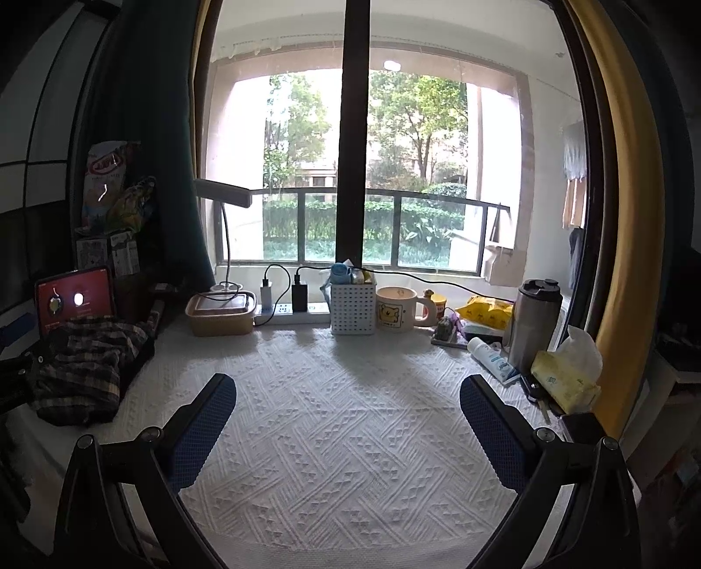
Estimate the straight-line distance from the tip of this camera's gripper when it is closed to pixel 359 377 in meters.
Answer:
0.316

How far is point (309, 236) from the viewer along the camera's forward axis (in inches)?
82.75

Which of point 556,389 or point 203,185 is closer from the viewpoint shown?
point 556,389

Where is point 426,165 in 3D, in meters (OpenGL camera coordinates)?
(0.634, 1.083, -1.915)

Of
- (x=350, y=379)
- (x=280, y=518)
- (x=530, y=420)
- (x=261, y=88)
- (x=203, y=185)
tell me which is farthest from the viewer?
(x=261, y=88)

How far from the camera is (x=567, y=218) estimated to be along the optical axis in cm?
128.4

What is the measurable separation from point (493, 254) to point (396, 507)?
2162 mm

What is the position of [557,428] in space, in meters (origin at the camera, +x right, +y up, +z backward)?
(0.302, -0.184, -0.268)

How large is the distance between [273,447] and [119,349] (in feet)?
1.020

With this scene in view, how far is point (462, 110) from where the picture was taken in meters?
1.718

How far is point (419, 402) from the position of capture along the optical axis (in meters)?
0.367

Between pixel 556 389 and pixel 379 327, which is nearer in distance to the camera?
pixel 556 389

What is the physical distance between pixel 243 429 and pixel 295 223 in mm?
1947

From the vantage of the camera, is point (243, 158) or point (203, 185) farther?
point (243, 158)

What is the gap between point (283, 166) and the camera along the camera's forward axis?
1.906m

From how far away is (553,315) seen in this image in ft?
1.152

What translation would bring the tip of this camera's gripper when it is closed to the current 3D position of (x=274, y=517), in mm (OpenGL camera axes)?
(-73, -175, -64)

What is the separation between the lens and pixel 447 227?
6.785 ft

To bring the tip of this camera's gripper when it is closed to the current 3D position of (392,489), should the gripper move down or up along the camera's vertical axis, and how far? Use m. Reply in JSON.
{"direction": "down", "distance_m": 0.163}

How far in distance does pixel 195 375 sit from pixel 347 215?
48.7cm

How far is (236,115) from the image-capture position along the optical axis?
1701mm

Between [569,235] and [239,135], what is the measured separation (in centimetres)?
263.0

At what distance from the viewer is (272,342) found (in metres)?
0.535

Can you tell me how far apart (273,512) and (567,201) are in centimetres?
203.3

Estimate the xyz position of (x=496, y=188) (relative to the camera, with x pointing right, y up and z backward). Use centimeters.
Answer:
(127.0, 95.8, -191.4)

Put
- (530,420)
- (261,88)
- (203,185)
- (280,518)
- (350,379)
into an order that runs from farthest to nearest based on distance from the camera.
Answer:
(261,88) > (203,185) > (350,379) > (530,420) > (280,518)

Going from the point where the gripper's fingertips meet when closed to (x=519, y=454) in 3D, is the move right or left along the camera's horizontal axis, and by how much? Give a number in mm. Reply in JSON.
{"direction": "right", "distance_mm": 49}
